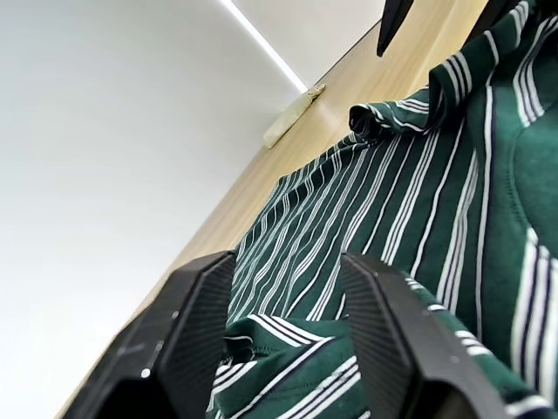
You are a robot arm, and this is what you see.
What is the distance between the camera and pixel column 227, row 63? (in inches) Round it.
It's about 34 in away.

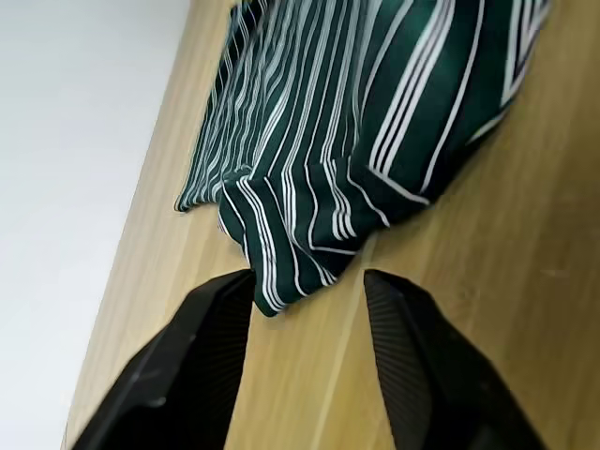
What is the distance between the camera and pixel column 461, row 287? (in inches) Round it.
It's about 4 in away.

